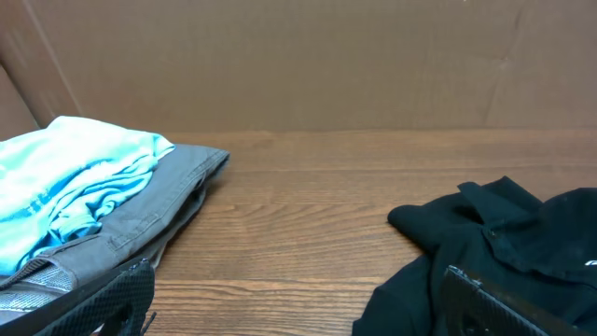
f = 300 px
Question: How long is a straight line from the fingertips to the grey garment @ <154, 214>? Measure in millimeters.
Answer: 249 millimeters.

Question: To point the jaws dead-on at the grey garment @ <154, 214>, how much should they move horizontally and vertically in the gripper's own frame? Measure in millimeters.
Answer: Left 144 millimeters and down 99 millimeters.

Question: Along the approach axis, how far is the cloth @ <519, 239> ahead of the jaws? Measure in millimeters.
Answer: 183 millimeters.

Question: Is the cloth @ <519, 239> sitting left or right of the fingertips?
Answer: Right.

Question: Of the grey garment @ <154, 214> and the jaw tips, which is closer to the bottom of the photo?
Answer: The jaw tips.

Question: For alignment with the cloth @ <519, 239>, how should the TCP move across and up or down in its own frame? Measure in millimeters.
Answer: Right 233 millimeters and down 135 millimeters.

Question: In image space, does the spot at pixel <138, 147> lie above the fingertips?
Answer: Yes.

